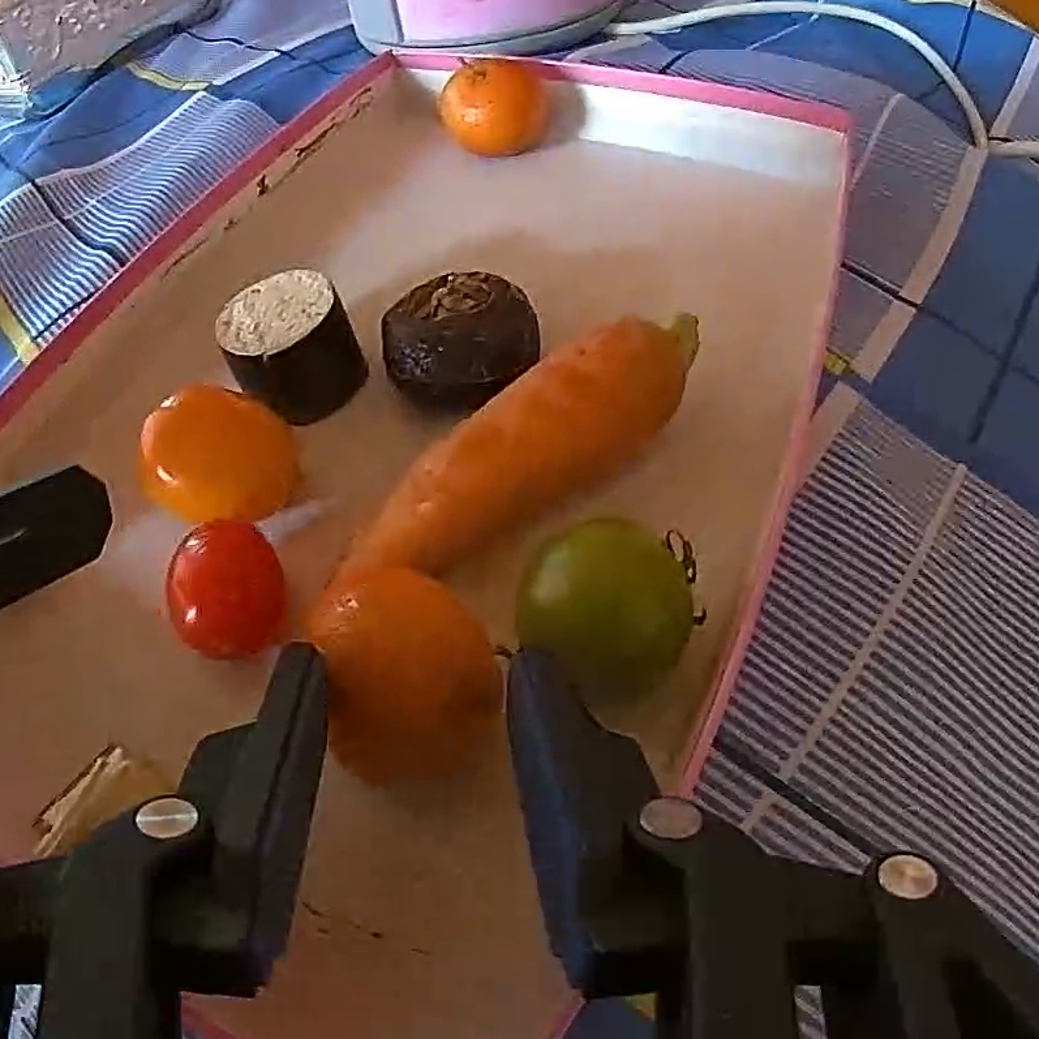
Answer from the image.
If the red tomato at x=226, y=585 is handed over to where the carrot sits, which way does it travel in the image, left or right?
Right
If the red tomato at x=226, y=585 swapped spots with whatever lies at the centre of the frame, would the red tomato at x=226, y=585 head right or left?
Right
